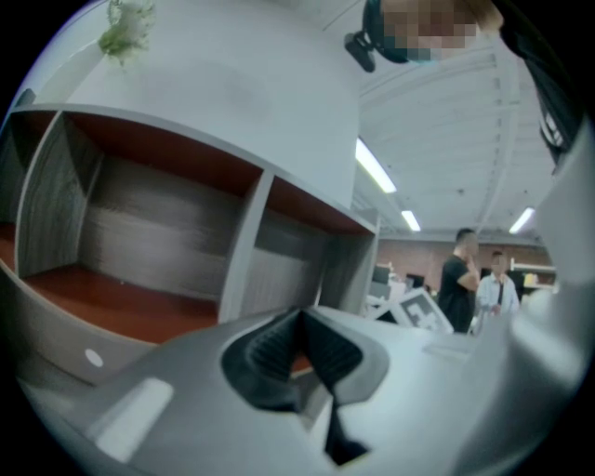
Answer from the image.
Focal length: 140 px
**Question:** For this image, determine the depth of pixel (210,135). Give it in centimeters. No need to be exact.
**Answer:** 11 centimeters

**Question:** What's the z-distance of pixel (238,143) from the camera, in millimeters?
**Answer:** 245 millimeters

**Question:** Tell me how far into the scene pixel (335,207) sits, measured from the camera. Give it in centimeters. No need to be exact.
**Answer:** 20 centimeters

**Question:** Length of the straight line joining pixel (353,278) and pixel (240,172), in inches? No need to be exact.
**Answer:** 12 inches

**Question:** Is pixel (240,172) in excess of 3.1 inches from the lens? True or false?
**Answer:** true

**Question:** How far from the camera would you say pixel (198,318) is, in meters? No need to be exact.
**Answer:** 0.15 meters

